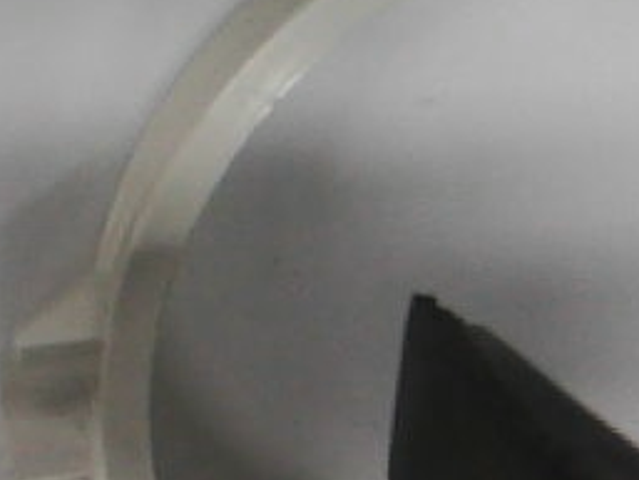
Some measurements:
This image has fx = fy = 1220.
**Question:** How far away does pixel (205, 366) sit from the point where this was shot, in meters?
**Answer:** 0.169m

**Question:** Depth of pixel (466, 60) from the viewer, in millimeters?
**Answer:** 167mm

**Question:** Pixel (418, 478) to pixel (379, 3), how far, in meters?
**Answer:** 0.053m

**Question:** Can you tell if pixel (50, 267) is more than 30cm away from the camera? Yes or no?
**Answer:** No

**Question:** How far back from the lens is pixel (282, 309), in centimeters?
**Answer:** 17.0cm

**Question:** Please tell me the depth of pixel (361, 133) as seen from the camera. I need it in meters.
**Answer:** 0.166m

